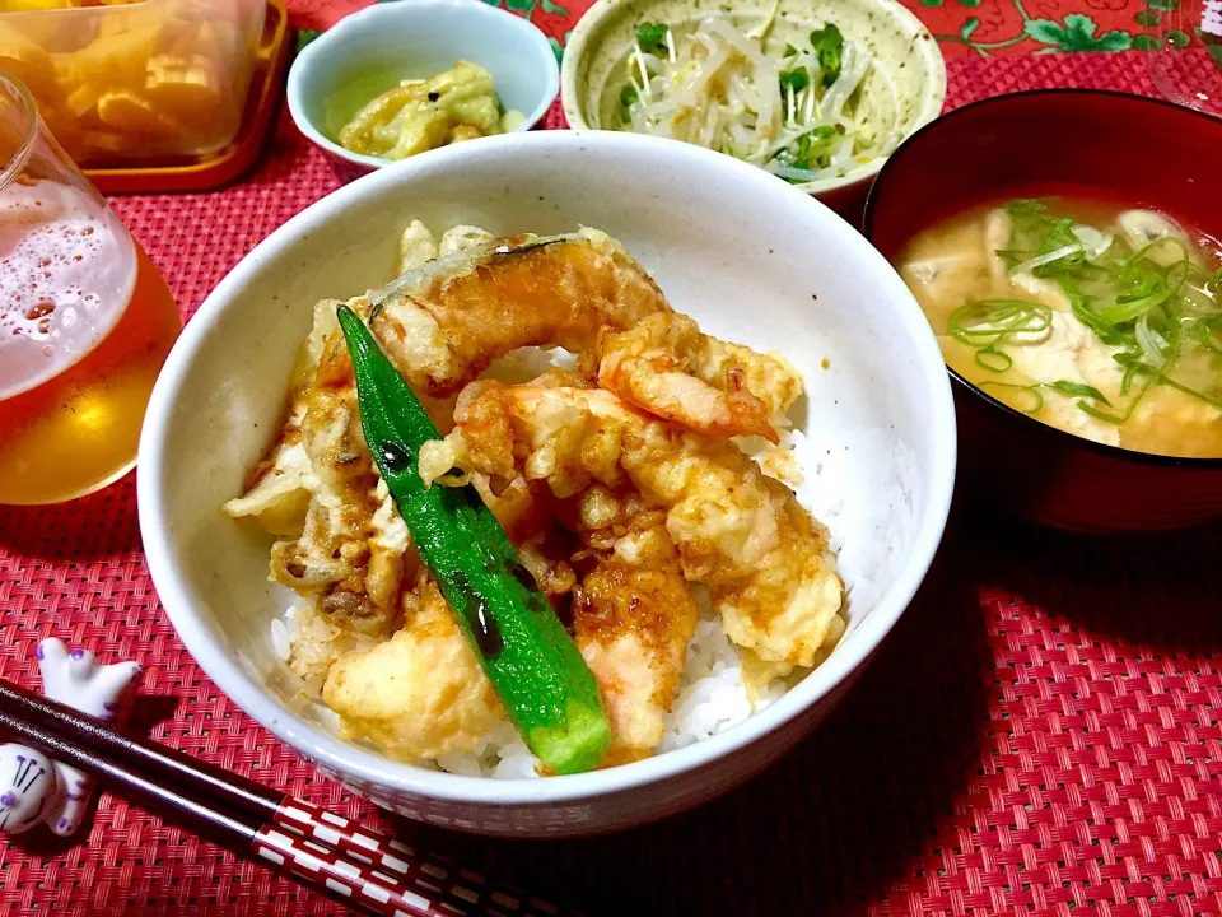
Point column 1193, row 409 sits 272 millimetres from the camera.
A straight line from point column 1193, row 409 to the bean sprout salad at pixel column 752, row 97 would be 151 millimetres long.
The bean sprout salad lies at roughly 350 millimetres from the camera.
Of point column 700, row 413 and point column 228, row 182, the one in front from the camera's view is point column 700, row 413.
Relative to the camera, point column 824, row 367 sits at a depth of 253 millimetres.
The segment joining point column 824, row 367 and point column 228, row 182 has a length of 187 millimetres.
